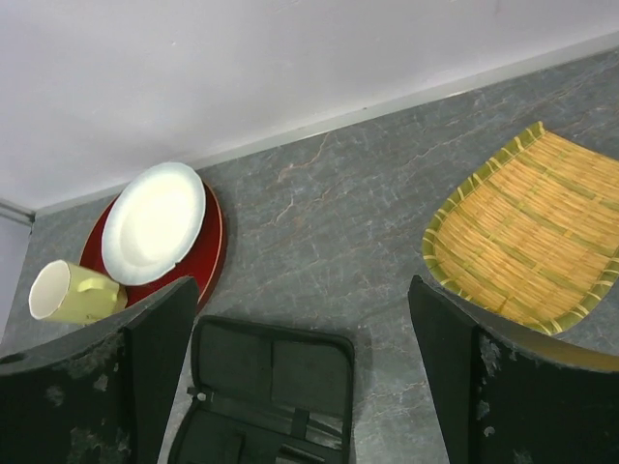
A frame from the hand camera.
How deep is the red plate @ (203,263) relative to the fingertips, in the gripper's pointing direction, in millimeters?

It's 249 millimeters.

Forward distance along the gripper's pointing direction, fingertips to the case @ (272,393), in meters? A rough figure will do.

I'd say 0.07 meters.

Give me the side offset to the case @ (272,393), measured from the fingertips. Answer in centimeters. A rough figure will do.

Estimate: 4 centimeters left.

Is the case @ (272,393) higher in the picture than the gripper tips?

No.

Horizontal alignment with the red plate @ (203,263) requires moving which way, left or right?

Easy: left.

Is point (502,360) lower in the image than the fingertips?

Yes.

